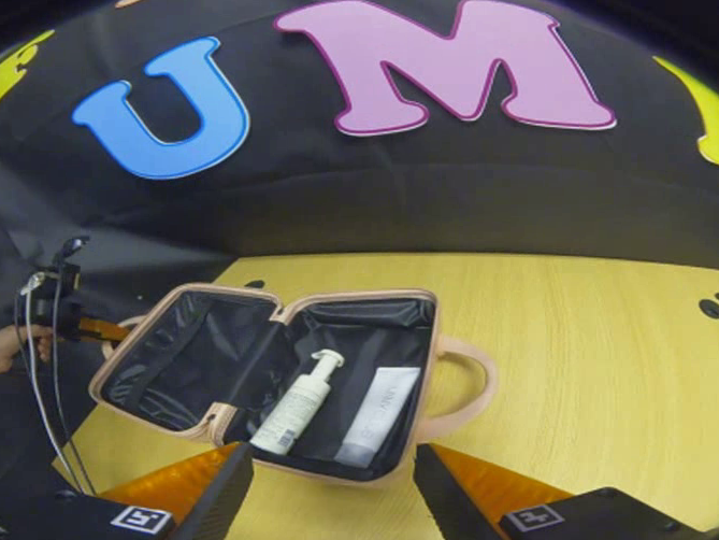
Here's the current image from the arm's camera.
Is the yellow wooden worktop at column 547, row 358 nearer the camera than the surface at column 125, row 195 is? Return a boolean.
True
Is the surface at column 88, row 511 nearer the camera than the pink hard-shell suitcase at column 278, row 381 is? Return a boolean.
True
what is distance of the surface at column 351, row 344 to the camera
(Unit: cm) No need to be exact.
46 cm.
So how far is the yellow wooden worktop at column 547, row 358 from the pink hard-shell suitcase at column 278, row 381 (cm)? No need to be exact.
Roughly 38 cm.
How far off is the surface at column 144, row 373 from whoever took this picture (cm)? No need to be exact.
It's roughly 41 cm from the lens.
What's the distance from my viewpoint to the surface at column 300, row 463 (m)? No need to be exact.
Depth: 0.30 m.
